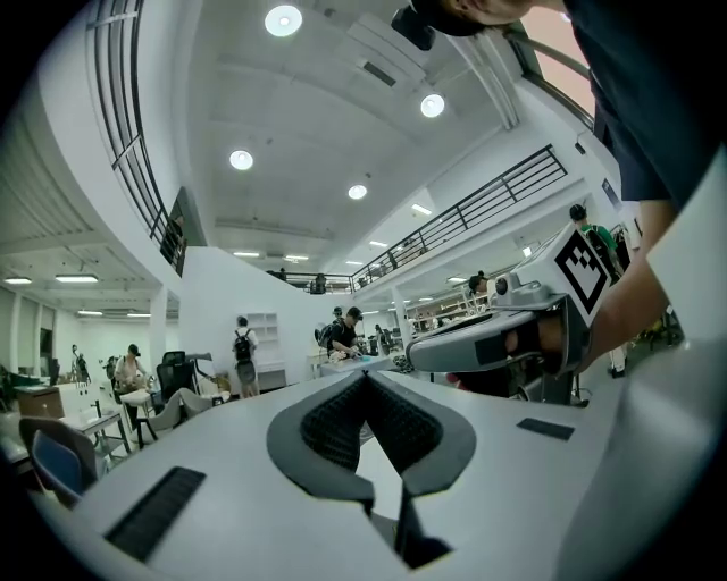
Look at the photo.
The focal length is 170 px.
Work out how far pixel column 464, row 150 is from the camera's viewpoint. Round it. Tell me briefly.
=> Its depth is about 3.7m.
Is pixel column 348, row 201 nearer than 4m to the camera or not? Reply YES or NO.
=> NO
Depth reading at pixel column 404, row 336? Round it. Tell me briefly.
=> The depth is 5.4m.
